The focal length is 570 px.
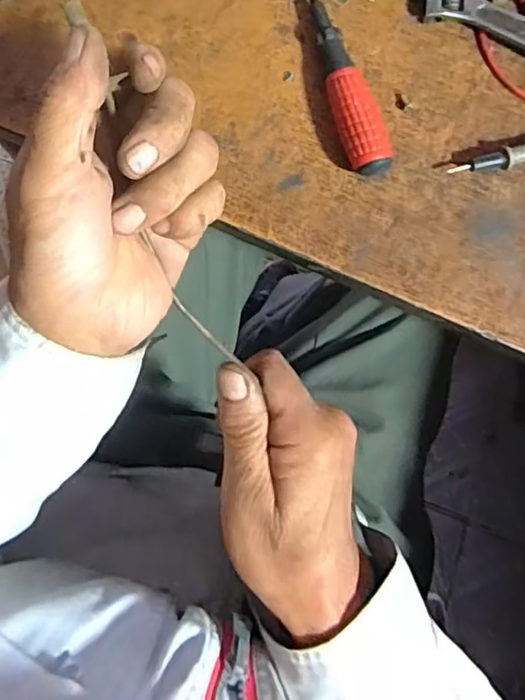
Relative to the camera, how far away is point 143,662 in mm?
300

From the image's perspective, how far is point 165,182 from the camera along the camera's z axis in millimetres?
213

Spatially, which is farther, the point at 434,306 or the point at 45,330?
the point at 434,306

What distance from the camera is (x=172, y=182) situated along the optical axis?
8.41 inches

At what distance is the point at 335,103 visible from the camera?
0.28 m

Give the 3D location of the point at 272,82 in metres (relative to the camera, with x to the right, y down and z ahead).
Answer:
(0.006, -0.151, 0.291)

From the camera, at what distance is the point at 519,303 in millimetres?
311

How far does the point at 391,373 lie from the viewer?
0.57m

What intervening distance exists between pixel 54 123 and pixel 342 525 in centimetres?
23.4

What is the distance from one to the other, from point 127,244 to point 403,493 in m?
0.41

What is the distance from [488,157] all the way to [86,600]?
0.30 meters

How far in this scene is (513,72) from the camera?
1.007ft

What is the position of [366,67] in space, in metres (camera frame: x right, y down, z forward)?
(0.060, -0.162, 0.297)

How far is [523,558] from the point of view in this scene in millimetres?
1192

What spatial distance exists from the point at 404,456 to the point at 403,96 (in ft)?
1.18

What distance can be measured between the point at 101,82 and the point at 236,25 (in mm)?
134

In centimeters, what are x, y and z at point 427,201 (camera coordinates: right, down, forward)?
(8.7, -8.3, 30.2)

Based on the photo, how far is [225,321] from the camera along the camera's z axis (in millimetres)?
572

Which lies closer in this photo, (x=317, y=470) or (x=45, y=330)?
(x=45, y=330)

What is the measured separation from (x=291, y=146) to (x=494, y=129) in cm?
11.4
